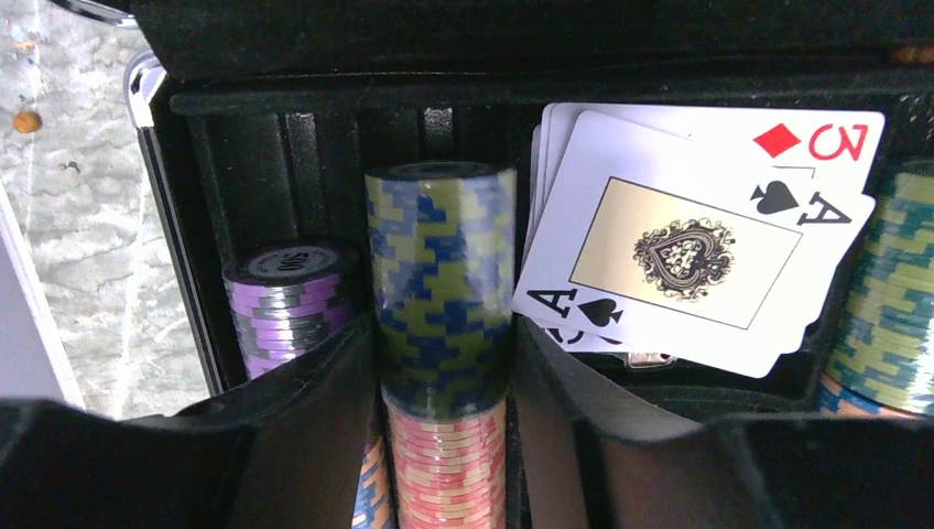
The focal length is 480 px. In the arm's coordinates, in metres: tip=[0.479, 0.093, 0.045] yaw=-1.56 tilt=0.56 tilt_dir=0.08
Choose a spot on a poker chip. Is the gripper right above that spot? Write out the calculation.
Poker chip: pixel (880, 364)
Where the gripper would land: (446, 323)
Offset right in the picture ≈ 0.128 m
Offset up in the picture ≈ -0.004 m
Picture right, in the arm's axes = (cos(yaw), sin(yaw)) = (cos(-1.56), sin(-1.56)) = (0.011, -1.000)
Picture up, in the arm's axes = (-sin(yaw), cos(yaw)) = (1.000, 0.011)
Move = offset right × picture right + offset up × picture up = 0.128 × (0.011, -1.000) + (-0.004) × (1.000, 0.011) = (-0.003, -0.128) m
Target = tip + move = (0.479, 0.093) + (-0.003, -0.128) = (0.476, -0.035) m
Distance to move = √((-0.003)² + (-0.128)²) = 0.128 m
Lined up (within 0.02 m)? 0.128 ≥ 0.02, so no
